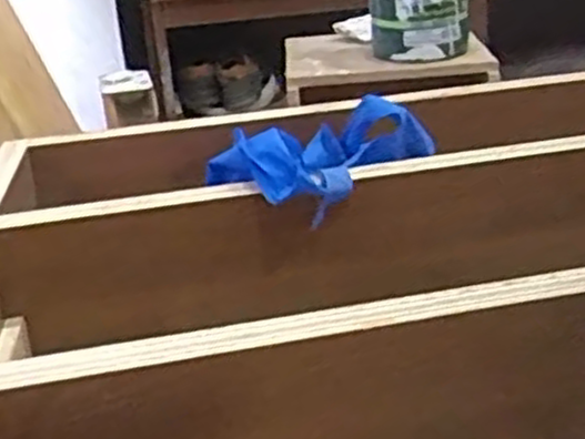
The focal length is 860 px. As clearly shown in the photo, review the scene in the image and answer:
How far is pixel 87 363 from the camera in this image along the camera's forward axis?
604 mm

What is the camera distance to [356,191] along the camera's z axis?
0.863 metres

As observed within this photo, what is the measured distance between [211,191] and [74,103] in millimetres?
921

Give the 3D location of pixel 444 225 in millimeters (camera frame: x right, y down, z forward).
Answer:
(147, 6, 833)

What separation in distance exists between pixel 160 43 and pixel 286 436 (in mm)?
1232

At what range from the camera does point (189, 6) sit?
1.725 metres

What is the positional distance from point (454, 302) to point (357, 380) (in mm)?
93

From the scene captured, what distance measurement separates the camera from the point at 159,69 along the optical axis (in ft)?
5.776

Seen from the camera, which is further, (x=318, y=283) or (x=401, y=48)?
(x=401, y=48)

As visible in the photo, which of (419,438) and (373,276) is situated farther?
(373,276)

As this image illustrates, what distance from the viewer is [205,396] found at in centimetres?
64.6

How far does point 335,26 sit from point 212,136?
653mm

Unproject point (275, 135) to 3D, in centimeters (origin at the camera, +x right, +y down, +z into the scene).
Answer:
(-1.7, -8.4, 86.3)

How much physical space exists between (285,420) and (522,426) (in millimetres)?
180

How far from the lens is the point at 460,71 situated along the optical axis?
134.2 centimetres

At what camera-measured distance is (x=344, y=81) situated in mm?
1284

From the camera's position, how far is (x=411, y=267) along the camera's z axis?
0.836 m

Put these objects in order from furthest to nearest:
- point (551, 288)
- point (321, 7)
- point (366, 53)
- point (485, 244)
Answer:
point (321, 7)
point (366, 53)
point (485, 244)
point (551, 288)

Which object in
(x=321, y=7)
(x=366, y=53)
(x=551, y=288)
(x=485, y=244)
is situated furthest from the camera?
(x=321, y=7)

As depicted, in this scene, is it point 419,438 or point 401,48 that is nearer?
point 419,438

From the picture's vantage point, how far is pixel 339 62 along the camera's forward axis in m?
1.321

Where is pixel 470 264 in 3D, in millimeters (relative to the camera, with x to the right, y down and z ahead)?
(168, 42, 815)

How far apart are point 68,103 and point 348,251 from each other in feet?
3.304
